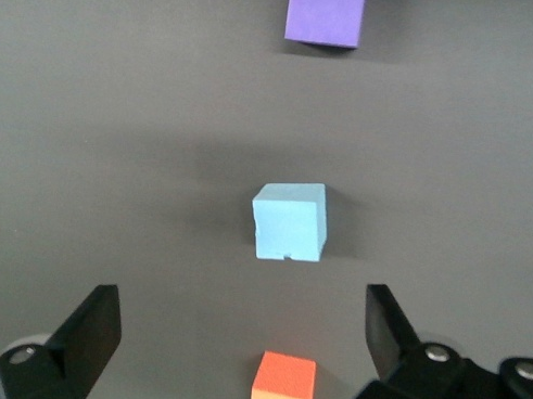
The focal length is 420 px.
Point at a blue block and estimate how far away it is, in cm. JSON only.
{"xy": [289, 222], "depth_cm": 38.3}
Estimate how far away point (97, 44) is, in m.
0.469
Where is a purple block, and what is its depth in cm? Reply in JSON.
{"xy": [326, 7], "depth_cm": 34.7}
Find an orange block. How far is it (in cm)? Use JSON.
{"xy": [284, 383], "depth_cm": 44.4}
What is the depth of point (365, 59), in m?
0.403
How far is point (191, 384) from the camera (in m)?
0.527
